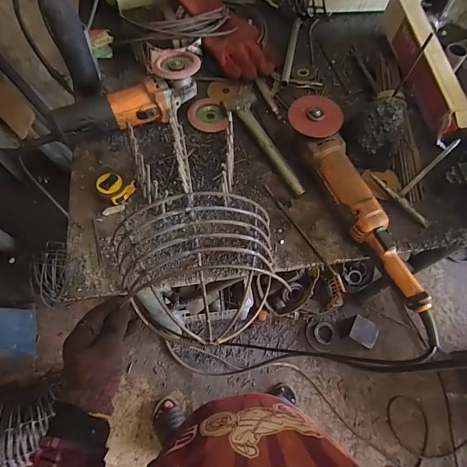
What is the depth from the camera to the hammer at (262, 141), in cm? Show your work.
Edges: (236, 96), (299, 195)
Actual size across the line of sight ≈ 21.9 cm
Apparent size = √((299 - 236)² + (195 - 96)²) = 117 px
Focal length ≈ 320 px
Depth = focal length × actual size / apparent size = 320 × 21.9 / 117 = 59.9 cm
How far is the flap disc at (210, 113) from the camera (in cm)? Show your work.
Edges: (187, 115), (227, 115)
Actual size across the line of sight ≈ 8.2 cm
Apparent size = 227 - 187 = 40 px
Depth = focal length × actual size / apparent size = 320 × 8.2 / 40 = 65.6 cm
